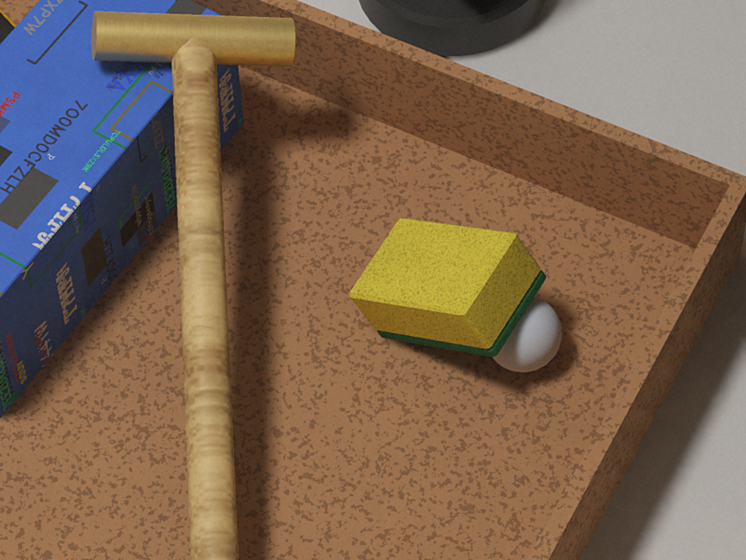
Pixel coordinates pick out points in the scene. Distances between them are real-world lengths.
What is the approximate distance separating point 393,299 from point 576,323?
115mm

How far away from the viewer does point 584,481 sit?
146.7 centimetres

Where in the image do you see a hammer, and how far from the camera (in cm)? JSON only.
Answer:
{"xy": [200, 231], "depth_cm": 152.8}

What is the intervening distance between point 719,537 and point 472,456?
0.141 meters

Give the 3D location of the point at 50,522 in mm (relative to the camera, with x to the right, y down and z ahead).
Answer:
(-174, 131, 1542)

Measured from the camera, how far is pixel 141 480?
1555 mm

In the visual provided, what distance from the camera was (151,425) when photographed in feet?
5.165

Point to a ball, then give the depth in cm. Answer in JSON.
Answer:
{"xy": [532, 339], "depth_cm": 155.6}

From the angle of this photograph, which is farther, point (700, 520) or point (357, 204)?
point (357, 204)

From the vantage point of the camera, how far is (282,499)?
1547 millimetres

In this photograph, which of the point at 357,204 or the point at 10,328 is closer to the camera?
the point at 10,328

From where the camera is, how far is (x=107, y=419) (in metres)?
1.577

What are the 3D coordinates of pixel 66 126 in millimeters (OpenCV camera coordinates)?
(-168, -84, 1567)

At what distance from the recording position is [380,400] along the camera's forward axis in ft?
5.184

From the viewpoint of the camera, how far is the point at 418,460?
5.113 feet

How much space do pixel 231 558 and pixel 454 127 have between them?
0.318m

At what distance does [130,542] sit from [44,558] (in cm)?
4.6

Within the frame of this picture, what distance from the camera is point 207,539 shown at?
1468 millimetres

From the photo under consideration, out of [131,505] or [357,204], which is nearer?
[131,505]
